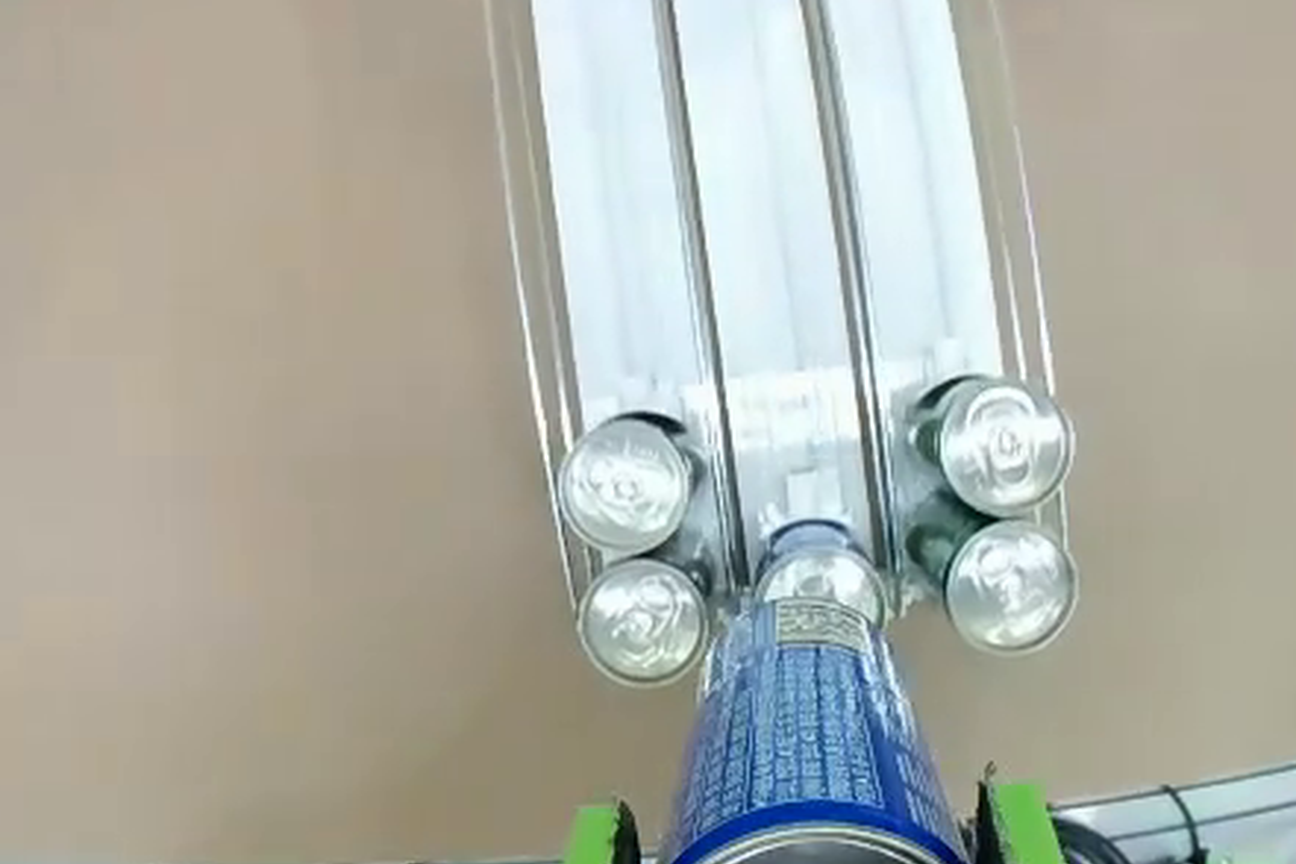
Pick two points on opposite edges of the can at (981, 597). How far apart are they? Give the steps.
Physical size ~ 4.8 cm
Endpoints: (968, 641), (1006, 520)
Size in the image = sqrt((1006 - 968)**2 + (641 - 520)**2) = 127 px
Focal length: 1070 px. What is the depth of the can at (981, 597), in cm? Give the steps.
Distance = focal length * physical size / size in the image = 1070 * 4.8 / 127 = 40.4 cm
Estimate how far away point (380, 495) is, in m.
0.548
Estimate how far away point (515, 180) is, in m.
0.517
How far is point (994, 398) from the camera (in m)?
0.388
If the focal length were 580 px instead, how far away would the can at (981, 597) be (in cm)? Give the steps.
Distance = focal length * physical size / size in the image = 580 * 4.8 / 127 = 21.9 cm
